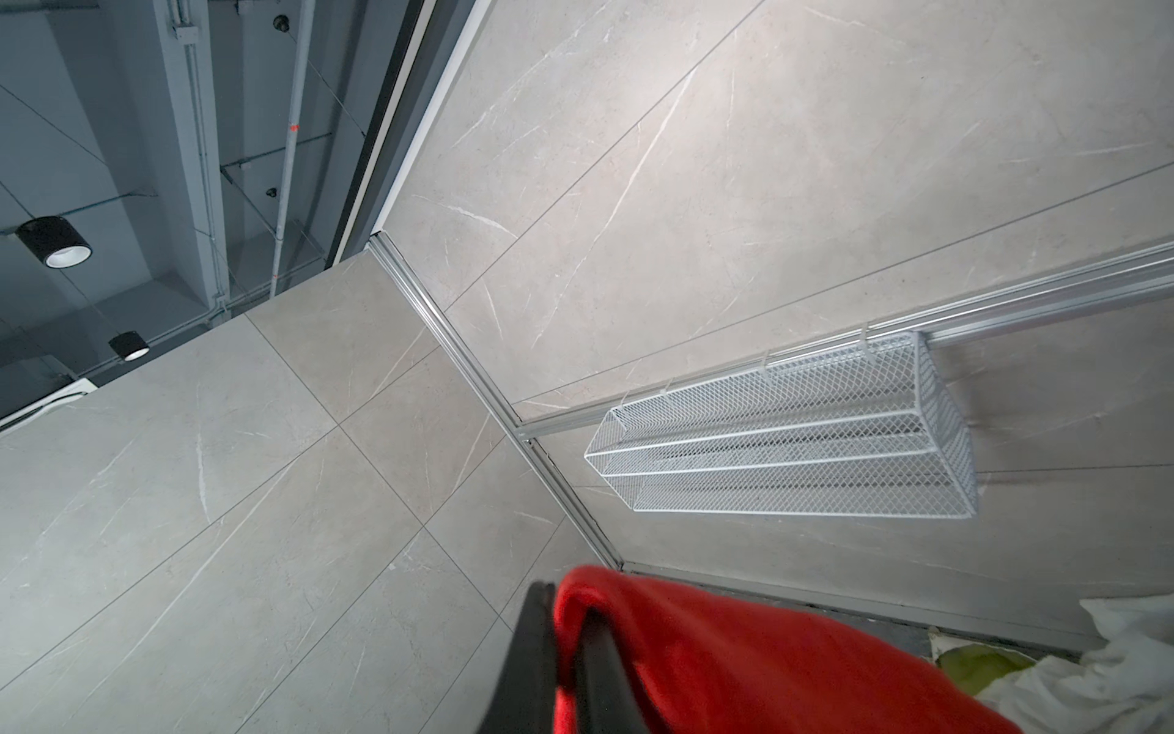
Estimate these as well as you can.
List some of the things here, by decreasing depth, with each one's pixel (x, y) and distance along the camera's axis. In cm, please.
- green cloth: [971, 668]; 46.9 cm
- white wire basket: [945, 443]; 36.7 cm

